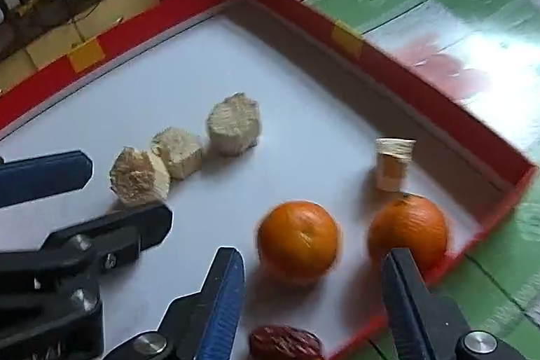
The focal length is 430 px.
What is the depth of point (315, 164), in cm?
21.5
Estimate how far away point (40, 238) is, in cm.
20.1
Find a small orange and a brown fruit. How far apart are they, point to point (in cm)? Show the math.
Small orange: at (296, 237), depth ≈ 15.8 cm
Brown fruit: at (285, 348), depth ≈ 14.1 cm
Gap in the image plane ≈ 3.8 cm
Depth gap = 15.8 − 14.1 = 1.7 cm
Straight-line distance = √(gap in the image plane² + depth gap²) = √(3.8² + 1.7²) = 4.2 cm
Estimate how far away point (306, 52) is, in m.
0.275
